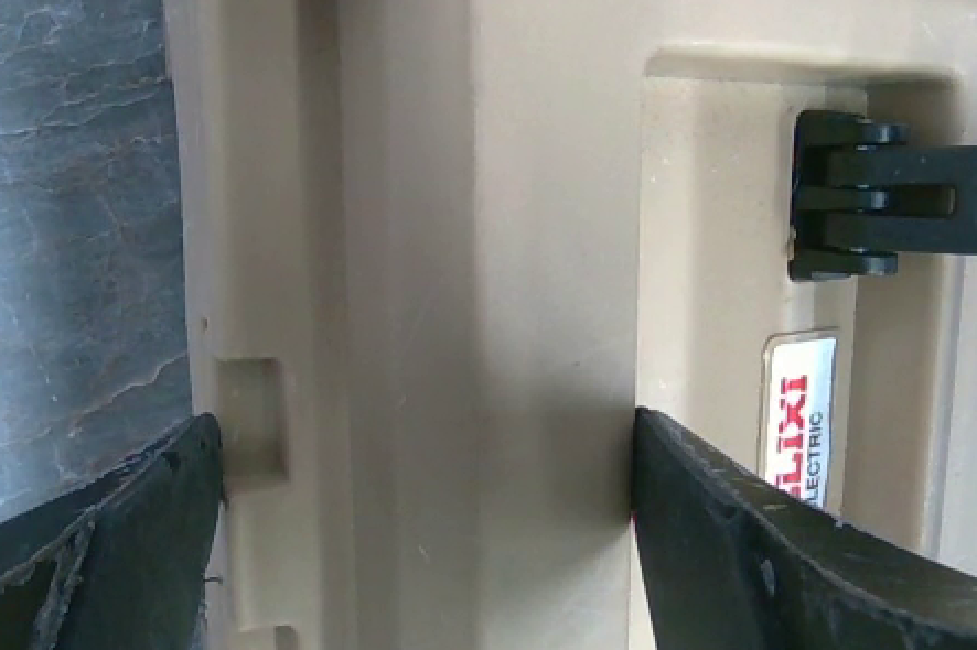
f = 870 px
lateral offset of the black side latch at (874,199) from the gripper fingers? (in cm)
Right by 8.9 cm

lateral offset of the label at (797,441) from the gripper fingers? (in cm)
Right by 8.2 cm

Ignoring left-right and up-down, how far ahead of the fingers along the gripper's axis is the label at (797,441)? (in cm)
About 2.1 cm

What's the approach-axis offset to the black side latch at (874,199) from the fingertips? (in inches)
About 1.8 in

